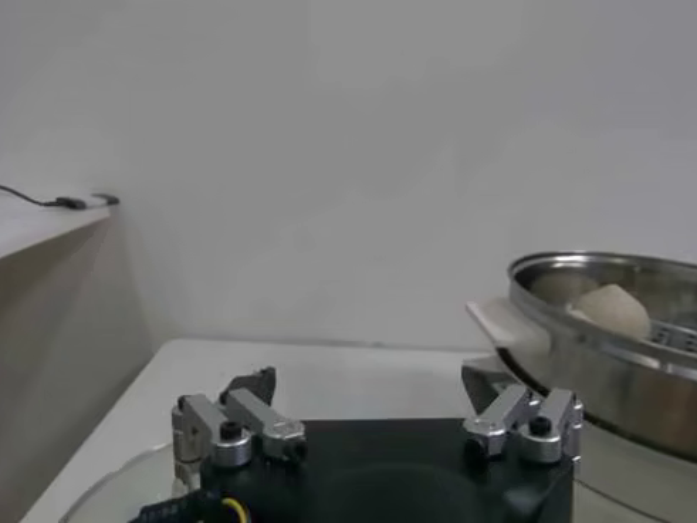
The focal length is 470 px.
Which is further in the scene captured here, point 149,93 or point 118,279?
point 118,279

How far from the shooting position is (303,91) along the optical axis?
666 mm

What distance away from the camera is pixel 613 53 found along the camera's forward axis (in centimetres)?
65.2

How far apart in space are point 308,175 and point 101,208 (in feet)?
0.99

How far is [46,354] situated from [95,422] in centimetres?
14.5

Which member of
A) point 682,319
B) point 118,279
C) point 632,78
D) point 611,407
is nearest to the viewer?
point 611,407

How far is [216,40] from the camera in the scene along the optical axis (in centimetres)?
64.7

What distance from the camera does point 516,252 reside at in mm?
732

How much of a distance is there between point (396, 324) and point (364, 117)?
0.33 meters

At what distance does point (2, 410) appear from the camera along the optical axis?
79.1cm

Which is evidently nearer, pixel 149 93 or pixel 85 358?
pixel 149 93

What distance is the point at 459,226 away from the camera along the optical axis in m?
0.72

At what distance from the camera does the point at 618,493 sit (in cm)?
33.3

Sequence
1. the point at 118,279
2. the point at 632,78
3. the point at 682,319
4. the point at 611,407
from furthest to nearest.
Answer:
the point at 118,279
the point at 632,78
the point at 682,319
the point at 611,407

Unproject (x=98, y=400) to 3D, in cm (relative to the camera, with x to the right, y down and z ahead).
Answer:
(-42.9, 23.7, 79.1)

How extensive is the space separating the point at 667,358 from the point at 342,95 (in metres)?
0.52

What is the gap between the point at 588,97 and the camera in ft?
2.19

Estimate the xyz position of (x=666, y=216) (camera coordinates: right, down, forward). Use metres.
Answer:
(0.493, -0.069, 0.719)

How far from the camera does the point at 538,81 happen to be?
0.66 meters

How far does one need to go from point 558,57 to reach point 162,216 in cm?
62.2

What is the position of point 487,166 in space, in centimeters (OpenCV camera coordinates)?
(20.7, -14.0, 69.5)

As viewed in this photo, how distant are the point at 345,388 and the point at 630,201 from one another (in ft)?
1.70

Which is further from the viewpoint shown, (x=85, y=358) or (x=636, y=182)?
(x=85, y=358)
